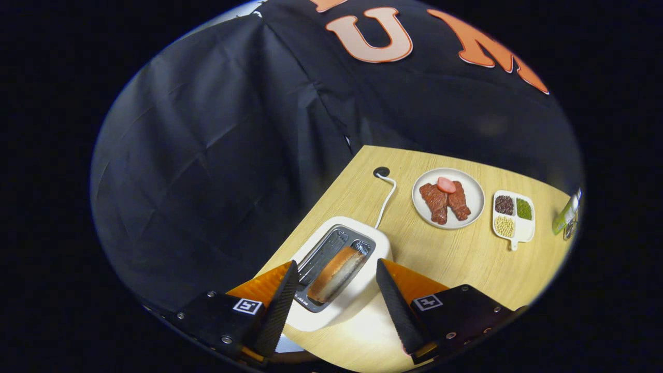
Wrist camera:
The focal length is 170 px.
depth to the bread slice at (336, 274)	166 mm
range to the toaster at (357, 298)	178 mm
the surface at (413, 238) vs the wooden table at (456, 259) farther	the surface at (413, 238)
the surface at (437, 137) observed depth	570 mm
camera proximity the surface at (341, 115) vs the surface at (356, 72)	the surface at (356, 72)
